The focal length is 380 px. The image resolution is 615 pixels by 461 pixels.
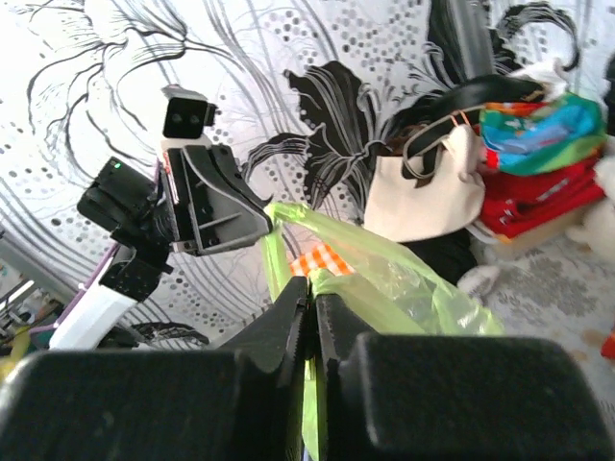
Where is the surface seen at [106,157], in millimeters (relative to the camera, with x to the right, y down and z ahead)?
(-387, -149, 707)

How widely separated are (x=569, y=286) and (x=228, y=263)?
70.7 cm

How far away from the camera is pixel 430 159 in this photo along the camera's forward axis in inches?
31.37

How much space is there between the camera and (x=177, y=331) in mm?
958

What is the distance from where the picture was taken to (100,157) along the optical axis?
703 mm

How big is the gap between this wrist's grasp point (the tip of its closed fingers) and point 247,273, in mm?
817

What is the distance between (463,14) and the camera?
2.605ft

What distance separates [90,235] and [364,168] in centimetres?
62.9

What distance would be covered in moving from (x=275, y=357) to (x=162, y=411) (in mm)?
40

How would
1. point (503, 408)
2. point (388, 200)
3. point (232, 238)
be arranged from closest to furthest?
point (503, 408), point (232, 238), point (388, 200)

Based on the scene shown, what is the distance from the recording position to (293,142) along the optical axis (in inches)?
32.45

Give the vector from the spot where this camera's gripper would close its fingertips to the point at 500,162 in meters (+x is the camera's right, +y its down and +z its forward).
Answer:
(0.355, -0.154, 0.539)

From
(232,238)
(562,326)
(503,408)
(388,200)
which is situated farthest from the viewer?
(388,200)

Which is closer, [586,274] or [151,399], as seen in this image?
[151,399]

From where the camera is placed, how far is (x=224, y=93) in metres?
0.725

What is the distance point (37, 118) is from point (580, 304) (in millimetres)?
981

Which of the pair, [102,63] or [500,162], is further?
[500,162]

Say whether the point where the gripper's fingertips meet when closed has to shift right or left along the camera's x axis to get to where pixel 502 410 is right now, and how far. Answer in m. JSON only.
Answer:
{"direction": "right", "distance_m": 0.016}

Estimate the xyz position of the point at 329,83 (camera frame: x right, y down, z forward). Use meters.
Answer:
(0.043, -0.323, 0.786)

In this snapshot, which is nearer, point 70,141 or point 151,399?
point 151,399

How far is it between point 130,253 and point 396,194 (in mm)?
615

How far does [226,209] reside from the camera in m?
0.309

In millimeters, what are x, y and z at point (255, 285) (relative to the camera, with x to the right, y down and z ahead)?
(-140, 129, 972)

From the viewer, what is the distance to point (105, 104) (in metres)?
0.664

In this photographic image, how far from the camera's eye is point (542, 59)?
71.9 cm

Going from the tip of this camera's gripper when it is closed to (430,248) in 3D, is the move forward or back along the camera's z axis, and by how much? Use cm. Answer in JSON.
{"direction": "forward", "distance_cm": 60.6}

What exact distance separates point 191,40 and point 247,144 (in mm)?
217
